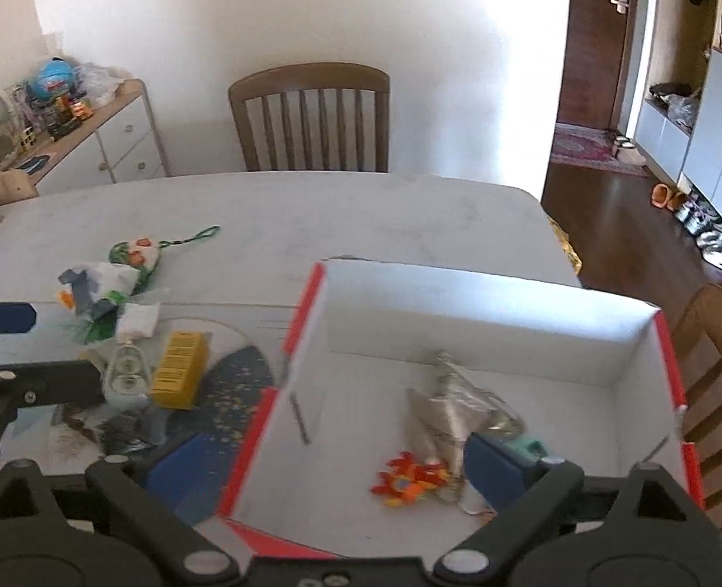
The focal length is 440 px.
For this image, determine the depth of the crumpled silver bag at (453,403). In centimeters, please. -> 31.2 cm
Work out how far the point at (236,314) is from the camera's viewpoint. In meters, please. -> 0.454 m
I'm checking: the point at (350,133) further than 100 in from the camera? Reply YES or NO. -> NO
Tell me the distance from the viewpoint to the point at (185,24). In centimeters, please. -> 105.2 cm
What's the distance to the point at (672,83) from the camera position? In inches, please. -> 82.9 in
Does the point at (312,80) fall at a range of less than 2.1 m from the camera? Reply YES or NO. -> YES
